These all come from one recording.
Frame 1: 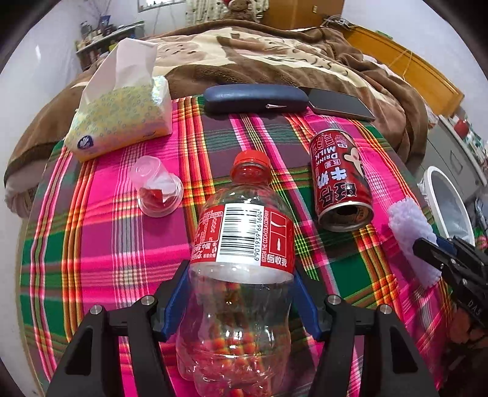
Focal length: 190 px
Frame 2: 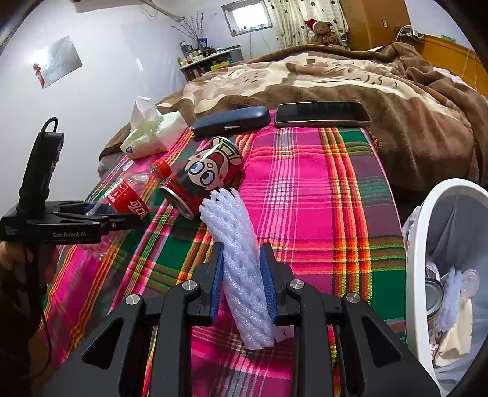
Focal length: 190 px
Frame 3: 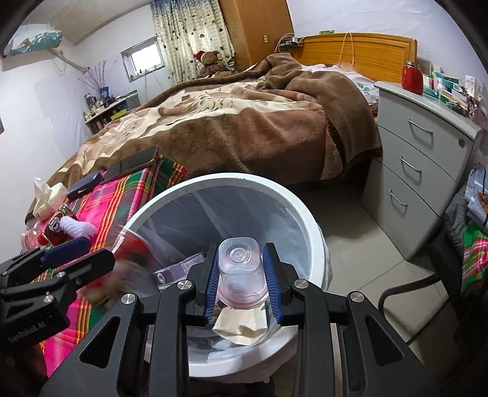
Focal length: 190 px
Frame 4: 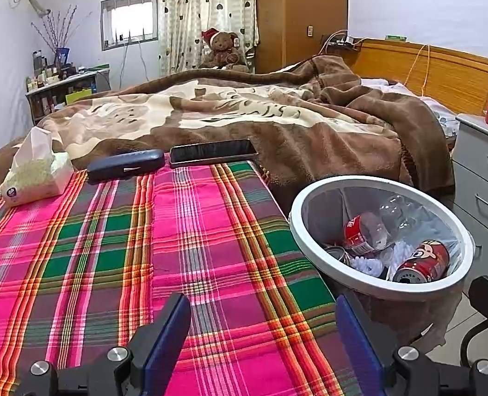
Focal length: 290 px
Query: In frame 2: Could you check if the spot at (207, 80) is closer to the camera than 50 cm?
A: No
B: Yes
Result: A
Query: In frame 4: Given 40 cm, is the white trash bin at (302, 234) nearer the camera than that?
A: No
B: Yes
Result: B
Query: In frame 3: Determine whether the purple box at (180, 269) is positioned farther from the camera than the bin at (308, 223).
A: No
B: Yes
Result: B
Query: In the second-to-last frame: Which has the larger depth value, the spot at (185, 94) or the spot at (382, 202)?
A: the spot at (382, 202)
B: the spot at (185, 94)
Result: B
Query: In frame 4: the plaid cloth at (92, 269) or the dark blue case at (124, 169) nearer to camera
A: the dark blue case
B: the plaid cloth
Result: B
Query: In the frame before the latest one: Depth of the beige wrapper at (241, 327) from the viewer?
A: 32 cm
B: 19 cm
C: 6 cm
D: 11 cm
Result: B
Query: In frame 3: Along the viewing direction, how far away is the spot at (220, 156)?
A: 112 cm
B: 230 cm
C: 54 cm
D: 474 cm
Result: C
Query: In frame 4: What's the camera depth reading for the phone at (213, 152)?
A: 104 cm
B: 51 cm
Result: B
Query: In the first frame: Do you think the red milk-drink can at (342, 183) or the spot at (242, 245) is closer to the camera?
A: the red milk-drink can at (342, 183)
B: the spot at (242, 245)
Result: B
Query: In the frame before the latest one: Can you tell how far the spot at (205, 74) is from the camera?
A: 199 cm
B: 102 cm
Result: A
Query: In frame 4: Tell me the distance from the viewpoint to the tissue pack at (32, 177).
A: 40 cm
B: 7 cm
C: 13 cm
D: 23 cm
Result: A
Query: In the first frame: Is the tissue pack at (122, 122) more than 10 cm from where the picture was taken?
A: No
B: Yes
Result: B
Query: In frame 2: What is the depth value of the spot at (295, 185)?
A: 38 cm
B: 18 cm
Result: B
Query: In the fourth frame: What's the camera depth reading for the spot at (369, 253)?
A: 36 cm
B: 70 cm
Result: A
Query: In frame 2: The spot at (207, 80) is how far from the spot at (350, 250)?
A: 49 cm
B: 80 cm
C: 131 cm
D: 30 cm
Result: C
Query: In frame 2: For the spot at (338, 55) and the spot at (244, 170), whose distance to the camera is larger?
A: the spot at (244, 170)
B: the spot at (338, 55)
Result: B
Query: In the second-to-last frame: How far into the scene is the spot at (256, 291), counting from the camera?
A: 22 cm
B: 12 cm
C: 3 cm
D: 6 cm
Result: B
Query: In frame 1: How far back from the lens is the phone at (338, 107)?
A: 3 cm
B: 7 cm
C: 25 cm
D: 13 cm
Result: C
